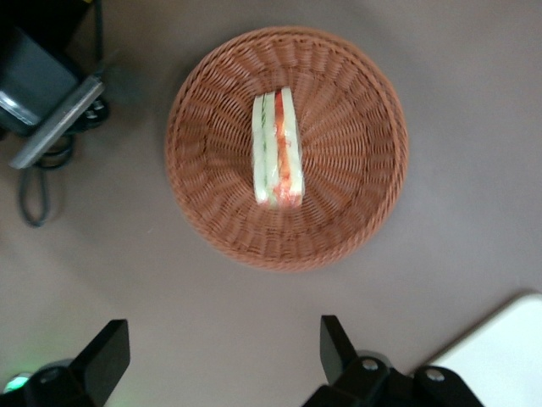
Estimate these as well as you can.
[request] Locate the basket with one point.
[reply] (356, 110)
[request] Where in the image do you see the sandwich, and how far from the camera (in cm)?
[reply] (279, 149), 37 centimetres
